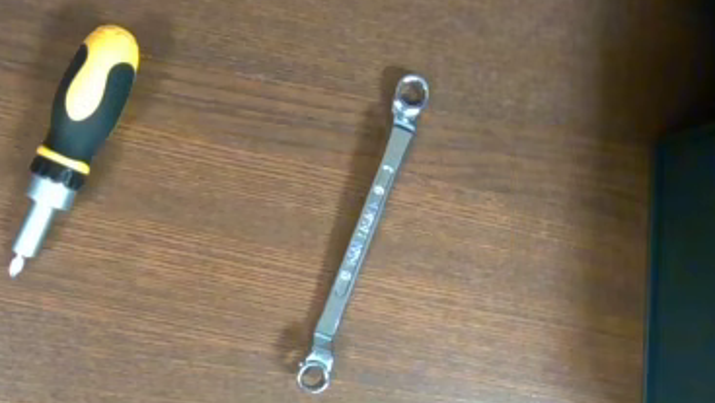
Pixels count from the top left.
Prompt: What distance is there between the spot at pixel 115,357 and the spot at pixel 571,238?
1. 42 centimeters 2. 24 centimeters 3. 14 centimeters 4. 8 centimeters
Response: 2

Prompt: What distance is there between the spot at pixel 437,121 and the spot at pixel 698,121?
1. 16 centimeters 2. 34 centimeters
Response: 1

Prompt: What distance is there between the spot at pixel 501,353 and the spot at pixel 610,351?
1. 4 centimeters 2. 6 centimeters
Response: 2

